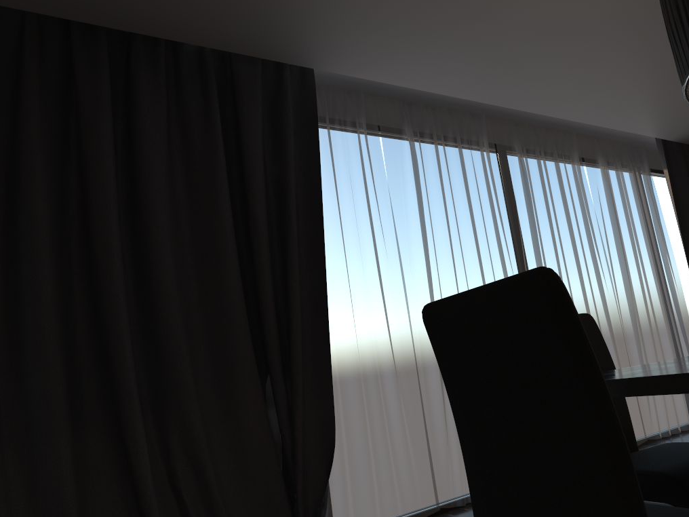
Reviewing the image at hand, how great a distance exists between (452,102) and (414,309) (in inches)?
61.3

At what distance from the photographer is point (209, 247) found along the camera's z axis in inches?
118

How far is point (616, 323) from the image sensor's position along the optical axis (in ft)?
15.6

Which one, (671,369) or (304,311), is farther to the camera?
(304,311)

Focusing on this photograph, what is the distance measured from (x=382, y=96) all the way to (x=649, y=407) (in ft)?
10.8

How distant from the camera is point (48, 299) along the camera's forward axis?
2.51 m

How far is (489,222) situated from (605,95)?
1.18 meters

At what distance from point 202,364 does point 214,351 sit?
0.26ft

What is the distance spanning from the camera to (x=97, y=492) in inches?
97.1

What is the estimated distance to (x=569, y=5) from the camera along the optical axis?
2850mm

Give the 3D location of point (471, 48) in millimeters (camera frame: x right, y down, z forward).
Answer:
(689, -1139, 3170)

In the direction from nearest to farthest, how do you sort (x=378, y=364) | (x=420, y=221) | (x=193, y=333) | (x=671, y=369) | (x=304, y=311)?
1. (x=671, y=369)
2. (x=193, y=333)
3. (x=304, y=311)
4. (x=378, y=364)
5. (x=420, y=221)

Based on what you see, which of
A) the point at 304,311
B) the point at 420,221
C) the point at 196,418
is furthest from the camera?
the point at 420,221

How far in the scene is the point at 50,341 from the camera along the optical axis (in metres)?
2.46

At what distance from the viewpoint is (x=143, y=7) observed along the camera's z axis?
2.62m

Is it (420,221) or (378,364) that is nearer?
(378,364)

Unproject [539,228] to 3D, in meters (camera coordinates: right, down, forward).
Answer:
(1.52, -0.24, 4.53)

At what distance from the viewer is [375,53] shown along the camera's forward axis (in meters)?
3.14

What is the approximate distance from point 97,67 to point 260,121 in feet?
2.60

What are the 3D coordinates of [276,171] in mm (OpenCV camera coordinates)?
(-369, -478, 3325)

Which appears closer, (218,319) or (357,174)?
(218,319)

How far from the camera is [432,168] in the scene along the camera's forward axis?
13.5 ft

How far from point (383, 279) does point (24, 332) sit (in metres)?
1.93
